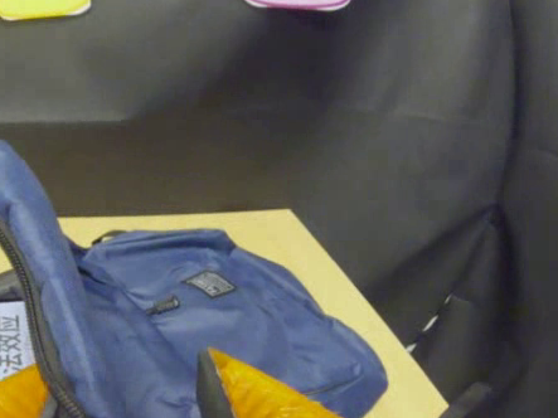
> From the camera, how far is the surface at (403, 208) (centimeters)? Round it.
71 cm
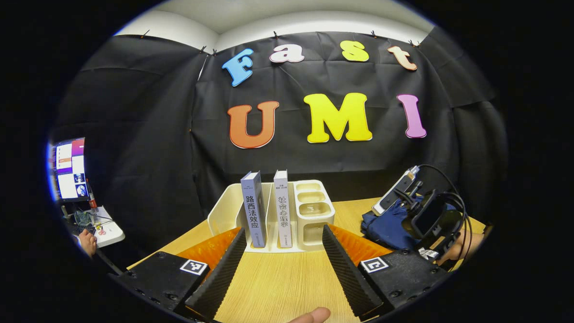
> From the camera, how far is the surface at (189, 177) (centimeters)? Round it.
81 cm
